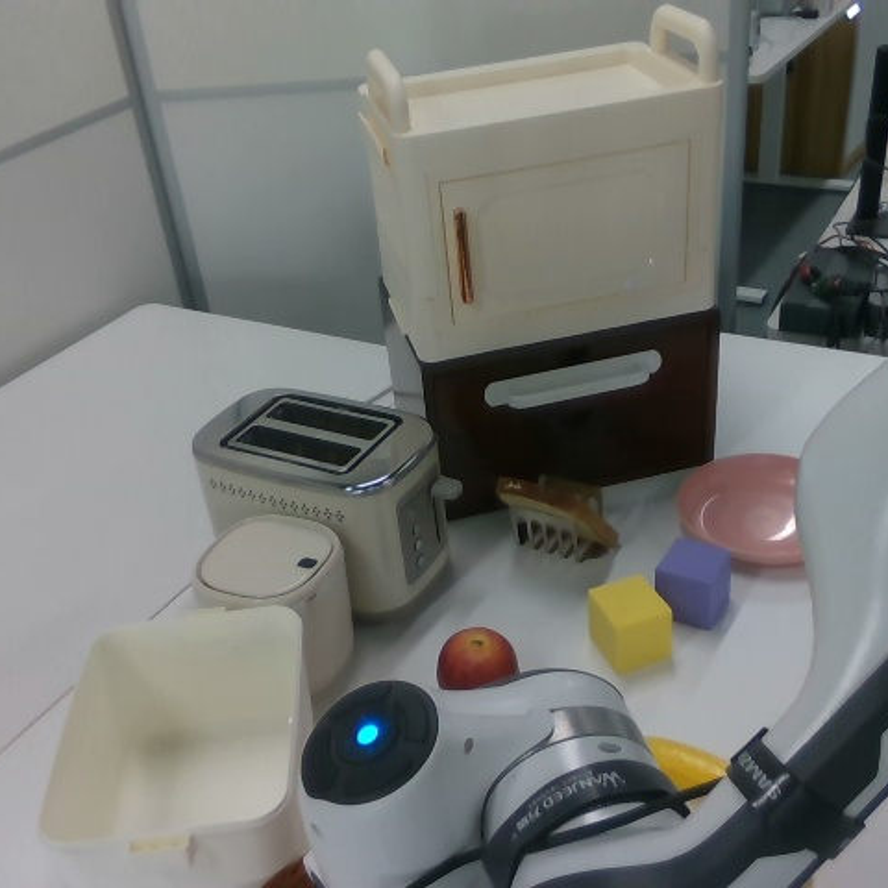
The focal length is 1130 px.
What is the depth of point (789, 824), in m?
0.468
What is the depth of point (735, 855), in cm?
46.7
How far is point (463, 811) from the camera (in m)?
0.532
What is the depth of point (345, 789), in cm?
51.0
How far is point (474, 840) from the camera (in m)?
0.547
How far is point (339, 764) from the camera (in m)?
0.519
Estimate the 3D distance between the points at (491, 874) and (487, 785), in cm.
6.8
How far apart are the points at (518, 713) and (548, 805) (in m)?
0.048
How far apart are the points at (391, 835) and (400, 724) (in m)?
0.049
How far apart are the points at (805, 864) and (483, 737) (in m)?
0.152
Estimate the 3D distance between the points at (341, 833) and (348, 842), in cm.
0.6
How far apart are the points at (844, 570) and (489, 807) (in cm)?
20.6
